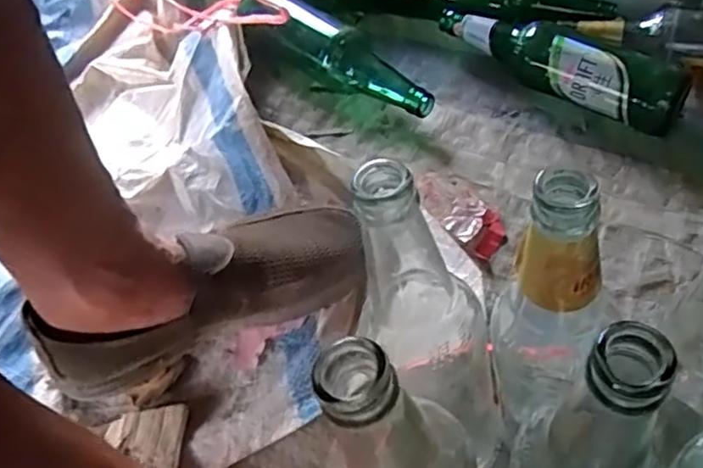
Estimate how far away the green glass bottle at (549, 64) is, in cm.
64.9
